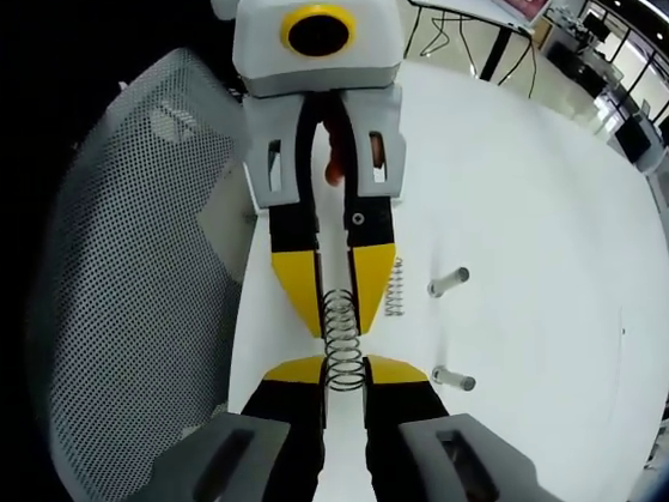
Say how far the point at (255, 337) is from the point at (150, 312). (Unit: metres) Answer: I'd say 0.099 m.
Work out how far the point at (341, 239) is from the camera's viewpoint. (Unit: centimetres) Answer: Roughly 24.7 cm from the viewpoint.
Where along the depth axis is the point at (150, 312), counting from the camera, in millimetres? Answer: 165 mm, roughly.
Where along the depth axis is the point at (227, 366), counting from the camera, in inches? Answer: Around 9.4 in.
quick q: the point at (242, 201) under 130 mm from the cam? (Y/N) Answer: N
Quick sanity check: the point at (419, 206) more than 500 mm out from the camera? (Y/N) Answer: N
